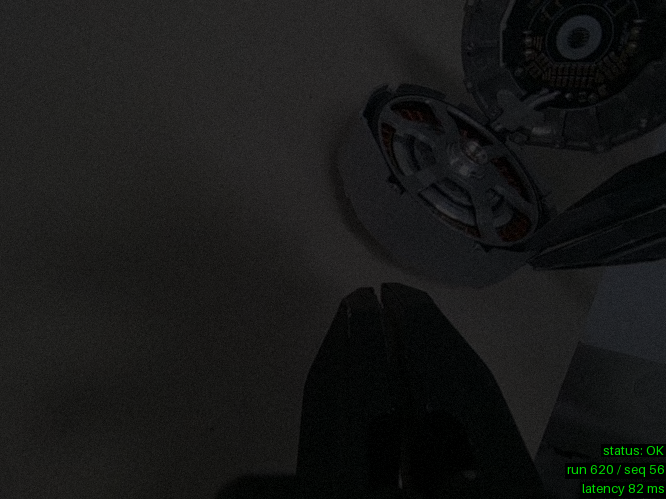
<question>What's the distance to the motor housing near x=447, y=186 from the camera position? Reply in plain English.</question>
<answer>About 5.7 in from the camera.</answer>
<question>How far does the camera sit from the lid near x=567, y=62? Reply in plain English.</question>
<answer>6.0 in from the camera.</answer>
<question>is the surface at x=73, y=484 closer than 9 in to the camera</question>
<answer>yes</answer>
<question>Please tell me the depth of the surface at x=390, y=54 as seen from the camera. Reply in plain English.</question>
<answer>It's roughly 8.4 in from the lens.</answer>
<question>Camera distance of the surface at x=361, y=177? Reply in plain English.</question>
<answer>Approximately 5.6 in.</answer>
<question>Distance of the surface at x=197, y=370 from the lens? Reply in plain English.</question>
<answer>The camera is 4.3 in from the surface at x=197, y=370.</answer>
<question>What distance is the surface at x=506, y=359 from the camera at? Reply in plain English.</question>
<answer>Roughly 6.1 in.</answer>
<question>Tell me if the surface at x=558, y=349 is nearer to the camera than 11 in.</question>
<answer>yes</answer>
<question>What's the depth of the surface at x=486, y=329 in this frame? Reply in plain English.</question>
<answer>Maybe 6.2 in.</answer>
